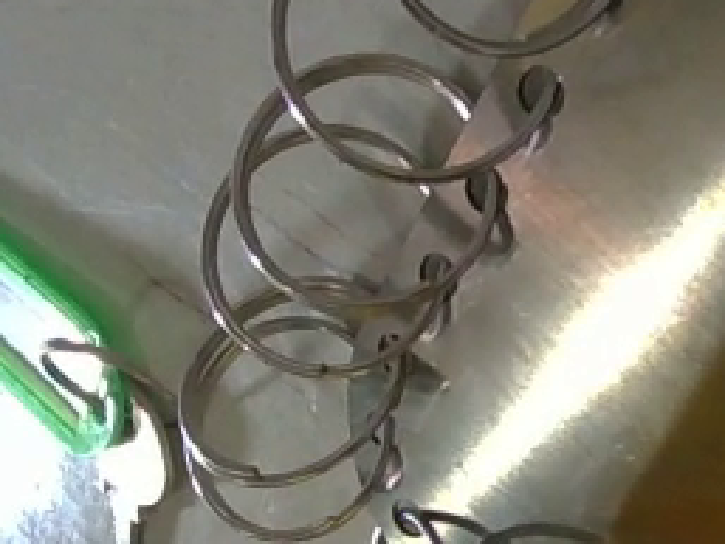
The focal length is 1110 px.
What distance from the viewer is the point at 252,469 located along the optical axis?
0.131 meters

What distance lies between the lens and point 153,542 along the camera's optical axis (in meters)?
0.152

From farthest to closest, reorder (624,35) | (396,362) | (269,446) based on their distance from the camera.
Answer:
(269,446) > (396,362) > (624,35)

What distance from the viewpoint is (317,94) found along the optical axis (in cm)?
10.8

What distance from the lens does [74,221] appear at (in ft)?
0.465

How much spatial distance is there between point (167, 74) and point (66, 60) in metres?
0.018

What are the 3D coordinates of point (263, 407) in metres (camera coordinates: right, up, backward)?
(-0.011, -0.015, -0.127)

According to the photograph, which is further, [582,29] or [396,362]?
[396,362]

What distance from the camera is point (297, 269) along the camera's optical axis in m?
0.117

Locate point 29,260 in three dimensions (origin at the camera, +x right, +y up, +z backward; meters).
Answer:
(-0.042, 0.001, -0.148)

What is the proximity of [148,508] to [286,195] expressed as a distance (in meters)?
0.057

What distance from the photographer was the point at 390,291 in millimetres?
106

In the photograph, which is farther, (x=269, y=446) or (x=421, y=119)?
(x=269, y=446)

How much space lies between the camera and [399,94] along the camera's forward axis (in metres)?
0.101

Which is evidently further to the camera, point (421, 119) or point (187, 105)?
point (187, 105)

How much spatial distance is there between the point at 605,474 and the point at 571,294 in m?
0.017

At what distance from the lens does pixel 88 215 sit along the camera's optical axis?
0.139 meters

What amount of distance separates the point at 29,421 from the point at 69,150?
0.046m

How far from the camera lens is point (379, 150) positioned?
0.104 m

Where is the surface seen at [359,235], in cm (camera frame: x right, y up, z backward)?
(0.0, 0.3, -10.9)

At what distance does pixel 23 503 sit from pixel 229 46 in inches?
3.59

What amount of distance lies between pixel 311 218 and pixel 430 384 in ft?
0.067

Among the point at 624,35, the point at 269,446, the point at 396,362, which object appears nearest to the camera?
the point at 624,35
